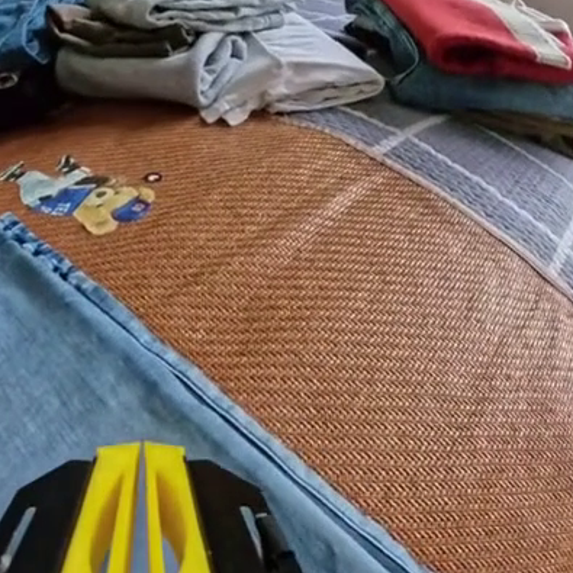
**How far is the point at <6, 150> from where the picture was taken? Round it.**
Depth: 45 centimetres.

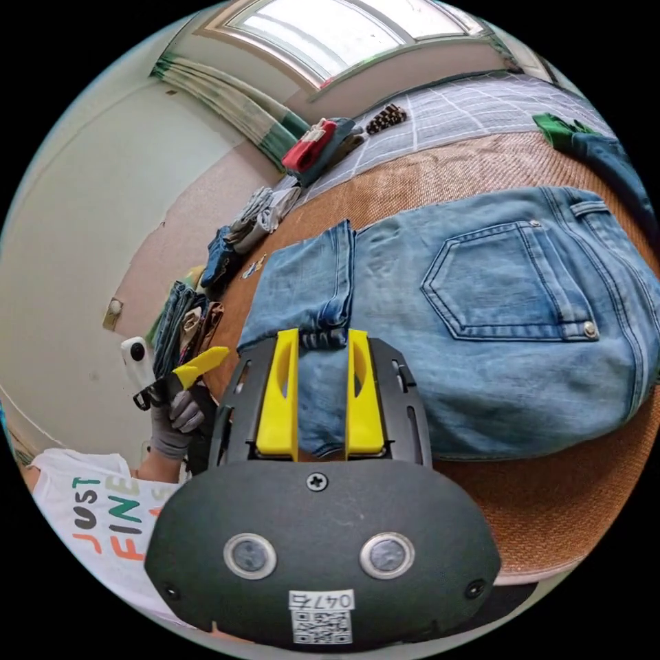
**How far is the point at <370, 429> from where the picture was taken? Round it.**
Depth: 7 centimetres.

